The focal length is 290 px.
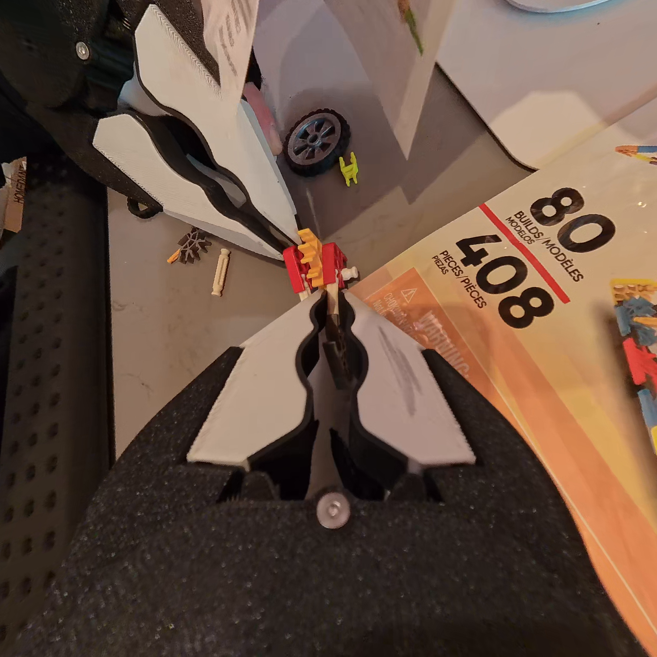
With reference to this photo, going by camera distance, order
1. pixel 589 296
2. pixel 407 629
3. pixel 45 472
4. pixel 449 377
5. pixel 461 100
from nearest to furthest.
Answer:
pixel 407 629 → pixel 449 377 → pixel 589 296 → pixel 461 100 → pixel 45 472

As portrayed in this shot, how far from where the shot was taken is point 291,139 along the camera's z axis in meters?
0.194

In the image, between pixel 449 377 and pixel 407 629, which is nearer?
pixel 407 629

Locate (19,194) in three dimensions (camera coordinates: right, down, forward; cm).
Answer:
(-154.5, -67.3, 149.1)

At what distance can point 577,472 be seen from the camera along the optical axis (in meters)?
0.098

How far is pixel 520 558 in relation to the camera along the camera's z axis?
0.046 m

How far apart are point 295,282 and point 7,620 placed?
0.875 feet

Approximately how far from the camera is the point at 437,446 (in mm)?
66

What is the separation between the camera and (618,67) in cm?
12.6

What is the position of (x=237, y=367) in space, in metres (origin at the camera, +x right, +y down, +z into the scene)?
(-0.027, 0.012, 0.089)

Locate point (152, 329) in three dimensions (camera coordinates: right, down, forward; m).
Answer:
(-0.130, 0.000, 0.218)

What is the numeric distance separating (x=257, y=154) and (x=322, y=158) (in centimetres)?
6.7

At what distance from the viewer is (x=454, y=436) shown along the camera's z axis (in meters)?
0.068

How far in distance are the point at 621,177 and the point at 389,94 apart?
101 mm

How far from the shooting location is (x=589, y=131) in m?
0.126

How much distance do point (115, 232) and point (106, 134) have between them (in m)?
0.159

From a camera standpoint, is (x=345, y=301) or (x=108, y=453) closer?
(x=345, y=301)

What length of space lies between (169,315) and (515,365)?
0.706 feet

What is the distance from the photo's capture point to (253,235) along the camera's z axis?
0.140m

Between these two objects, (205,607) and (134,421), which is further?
(134,421)

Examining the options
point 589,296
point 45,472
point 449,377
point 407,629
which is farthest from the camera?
point 45,472

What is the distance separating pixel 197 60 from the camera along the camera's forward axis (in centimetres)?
11.3

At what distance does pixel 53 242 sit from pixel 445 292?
325 millimetres
